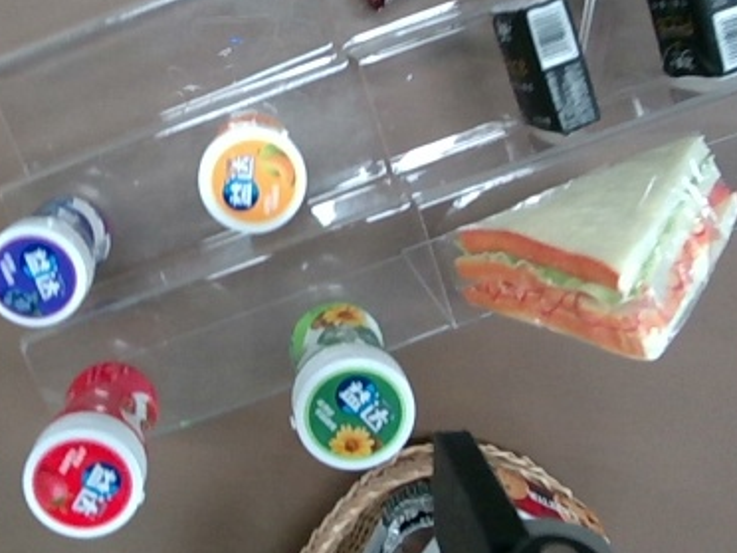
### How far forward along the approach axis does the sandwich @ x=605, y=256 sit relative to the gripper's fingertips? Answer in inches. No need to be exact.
About 7 inches.

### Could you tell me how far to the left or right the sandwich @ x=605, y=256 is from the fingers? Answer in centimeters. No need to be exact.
15 centimeters right.

